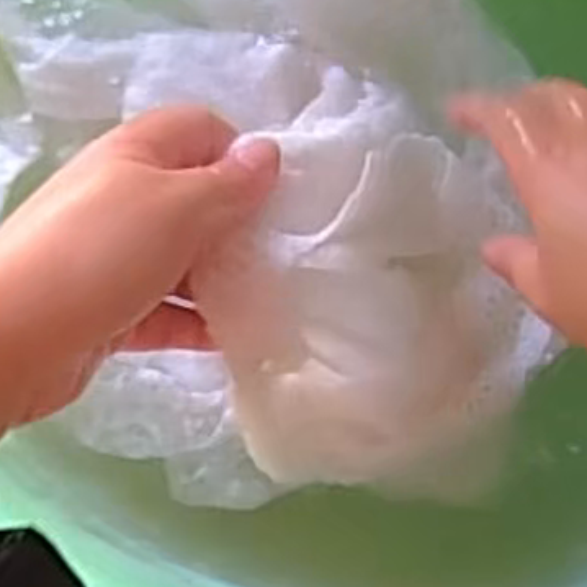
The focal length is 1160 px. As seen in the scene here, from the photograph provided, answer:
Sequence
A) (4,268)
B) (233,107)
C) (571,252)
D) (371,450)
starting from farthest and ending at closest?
1. (233,107)
2. (371,450)
3. (571,252)
4. (4,268)

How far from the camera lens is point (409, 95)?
0.499 meters

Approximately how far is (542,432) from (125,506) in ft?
0.559

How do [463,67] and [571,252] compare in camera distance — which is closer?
[571,252]

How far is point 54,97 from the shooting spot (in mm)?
505

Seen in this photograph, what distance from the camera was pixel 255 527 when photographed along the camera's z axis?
0.474 m

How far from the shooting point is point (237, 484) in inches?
18.73

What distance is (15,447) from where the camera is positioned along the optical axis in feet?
1.539

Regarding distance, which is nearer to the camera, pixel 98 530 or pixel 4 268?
pixel 4 268

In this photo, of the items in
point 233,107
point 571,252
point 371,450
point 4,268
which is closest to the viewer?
point 4,268

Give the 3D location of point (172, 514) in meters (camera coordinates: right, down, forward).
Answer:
(-0.048, 0.089, 0.473)

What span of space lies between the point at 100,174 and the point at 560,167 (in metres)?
0.139

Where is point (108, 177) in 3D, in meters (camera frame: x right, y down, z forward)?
(-0.052, -0.033, 0.333)

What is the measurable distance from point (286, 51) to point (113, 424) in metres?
0.172

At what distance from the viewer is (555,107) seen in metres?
0.393

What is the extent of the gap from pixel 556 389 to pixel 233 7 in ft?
0.708

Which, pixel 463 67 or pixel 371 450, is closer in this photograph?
pixel 371 450

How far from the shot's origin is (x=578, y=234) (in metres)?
0.336

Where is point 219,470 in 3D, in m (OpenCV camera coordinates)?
(-0.030, 0.072, 0.476)

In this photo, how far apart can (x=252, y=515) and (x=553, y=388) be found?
134 mm

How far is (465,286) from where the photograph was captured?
1.581ft

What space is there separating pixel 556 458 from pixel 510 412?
0.027 m

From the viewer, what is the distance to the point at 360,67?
1.655 ft
